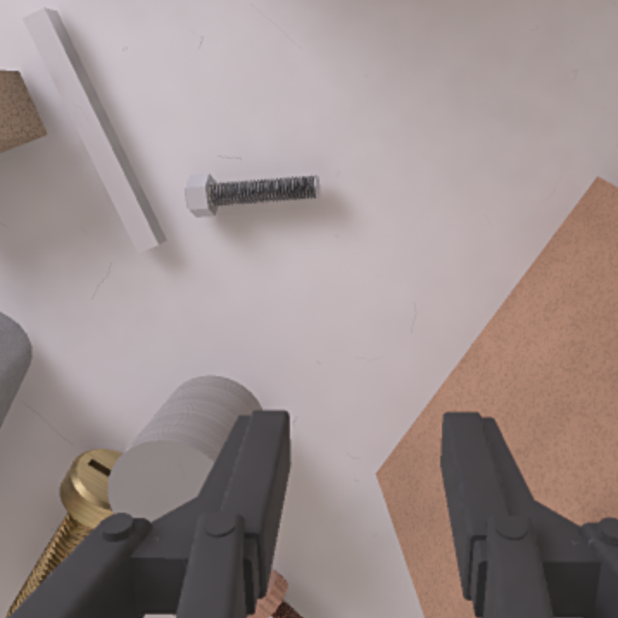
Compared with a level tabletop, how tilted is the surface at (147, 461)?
Around 0°
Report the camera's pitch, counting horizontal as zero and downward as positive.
Around 70°
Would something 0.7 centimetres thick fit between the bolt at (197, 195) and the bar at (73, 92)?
Yes
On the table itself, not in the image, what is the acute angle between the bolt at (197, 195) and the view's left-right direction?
Around 6°
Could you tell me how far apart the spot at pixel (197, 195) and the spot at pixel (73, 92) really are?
Around 5.2 centimetres
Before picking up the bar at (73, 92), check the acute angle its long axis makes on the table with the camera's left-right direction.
Around 67°
